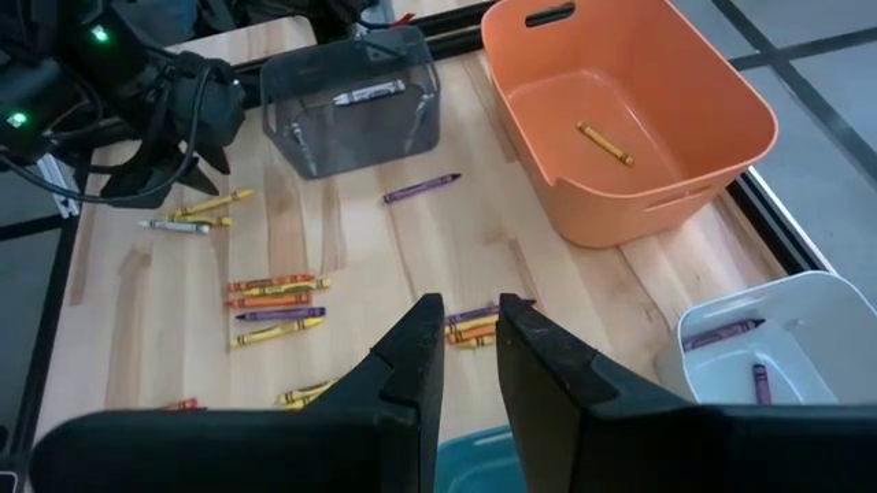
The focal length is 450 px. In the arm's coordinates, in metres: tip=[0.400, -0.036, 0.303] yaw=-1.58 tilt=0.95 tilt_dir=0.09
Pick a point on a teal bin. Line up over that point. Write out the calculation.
Teal bin: pixel (476, 463)
Where the gripper would land: (500, 470)
Error right in the picture ≈ -0.020 m
Error up in the picture ≈ 0.004 m
Picture right, in the arm's axes = (cos(yaw), sin(yaw)) = (cos(-1.58), sin(-1.58)) = (-0.009, -1.000)
Picture up, in the arm's axes = (-sin(yaw), cos(yaw)) = (1.000, -0.009)
Move = error right × picture right + error up × picture up = -0.020 × (-0.009, -1.000) + 0.004 × (1.000, -0.009) = (0.004, 0.020) m
Goal = tip + move = (0.400, -0.036) + (0.004, 0.020) = (0.404, -0.016) m
Length of the move = √(0.004² + 0.020²) = 0.02040 m
Lined up to begin with (within 0.02 m)? 0.02040 ≥ 0.02, so no
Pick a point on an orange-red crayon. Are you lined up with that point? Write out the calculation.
Orange-red crayon: pixel (480, 330)
Where the gripper would land: (500, 470)
Error right in the picture ≈ -0.010 m
Error up in the picture ≈ 0.116 m
Picture right, in the arm's axes = (cos(yaw), sin(yaw)) = (cos(-1.58), sin(-1.58)) = (-0.009, -1.000)
Picture up, in the arm's axes = (-sin(yaw), cos(yaw)) = (1.000, -0.009)
Move = error right × picture right + error up × picture up = -0.010 × (-0.009, -1.000) + 0.116 × (1.000, -0.009) = (0.116, 0.009) m
Goal = tip + move = (0.400, -0.036) + (0.116, 0.009) = (0.516, -0.027) m
Length of the move = √(0.116² + 0.009²) = 0.116 m
Lined up (within 0.02 m)? 0.116 ≥ 0.02, so no
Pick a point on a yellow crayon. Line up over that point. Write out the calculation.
Yellow crayon: pixel (272, 333)
Where the gripper would land: (500, 470)
Error right in the picture ≈ -0.213 m
Error up in the picture ≈ 0.122 m
Picture right, in the arm's axes = (cos(yaw), sin(yaw)) = (cos(-1.58), sin(-1.58)) = (-0.009, -1.000)
Picture up, in the arm's axes = (-sin(yaw), cos(yaw)) = (1.000, -0.009)
Move = error right × picture right + error up × picture up = -0.213 × (-0.009, -1.000) + 0.122 × (1.000, -0.009) = (0.124, 0.212) m
Goal = tip + move = (0.400, -0.036) + (0.124, 0.212) = (0.524, 0.176) m
Length of the move = √(0.124² + 0.212²) = 0.246 m
Lined up to begin with (within 0.02 m)? 0.246 ≥ 0.02, so no
